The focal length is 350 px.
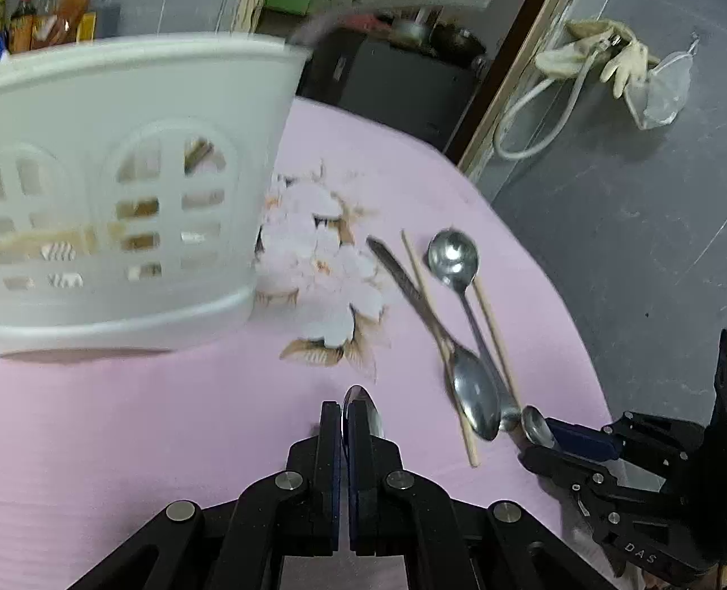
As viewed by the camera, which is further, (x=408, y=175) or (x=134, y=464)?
(x=408, y=175)

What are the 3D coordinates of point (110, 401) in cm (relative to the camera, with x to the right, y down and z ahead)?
(-10.8, 4.4, 11.5)

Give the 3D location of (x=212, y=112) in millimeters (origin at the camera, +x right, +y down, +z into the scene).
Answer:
(-44, -56, 86)

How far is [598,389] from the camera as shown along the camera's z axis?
250 mm

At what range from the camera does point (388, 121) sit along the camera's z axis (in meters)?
1.167

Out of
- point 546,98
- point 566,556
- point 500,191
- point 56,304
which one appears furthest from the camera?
point 500,191

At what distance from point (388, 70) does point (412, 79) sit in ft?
0.322

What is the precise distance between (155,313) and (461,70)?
1343 mm

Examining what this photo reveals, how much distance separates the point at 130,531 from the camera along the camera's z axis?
0.274 feet

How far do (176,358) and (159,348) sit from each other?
10 mm

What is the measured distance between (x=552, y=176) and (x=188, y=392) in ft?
3.243

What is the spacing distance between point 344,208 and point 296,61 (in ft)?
0.627

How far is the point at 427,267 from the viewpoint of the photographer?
27.1 centimetres

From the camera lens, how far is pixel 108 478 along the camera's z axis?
3.67 inches

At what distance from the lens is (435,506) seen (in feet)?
0.221

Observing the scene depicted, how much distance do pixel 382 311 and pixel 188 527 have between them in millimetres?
175

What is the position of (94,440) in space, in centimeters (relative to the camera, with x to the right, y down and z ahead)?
(-11.0, 5.7, 10.0)

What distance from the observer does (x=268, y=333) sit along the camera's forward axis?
0.172m

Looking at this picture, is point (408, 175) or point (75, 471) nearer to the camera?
point (75, 471)

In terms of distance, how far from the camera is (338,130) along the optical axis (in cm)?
40.5

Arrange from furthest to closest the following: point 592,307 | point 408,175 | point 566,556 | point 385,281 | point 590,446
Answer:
point 592,307, point 408,175, point 385,281, point 590,446, point 566,556

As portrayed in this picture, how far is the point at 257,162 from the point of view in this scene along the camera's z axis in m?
0.116

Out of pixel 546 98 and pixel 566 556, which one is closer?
pixel 566 556
